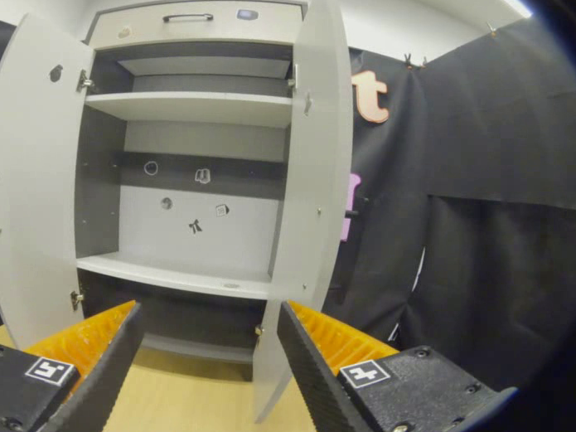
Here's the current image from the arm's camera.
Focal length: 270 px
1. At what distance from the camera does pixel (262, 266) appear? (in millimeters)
893 millimeters
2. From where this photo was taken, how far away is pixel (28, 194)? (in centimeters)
30.7 centimeters
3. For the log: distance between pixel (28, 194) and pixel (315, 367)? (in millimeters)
534 millimeters
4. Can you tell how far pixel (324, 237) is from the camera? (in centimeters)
28.3 centimeters
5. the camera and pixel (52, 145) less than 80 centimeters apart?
yes
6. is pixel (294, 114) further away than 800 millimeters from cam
no
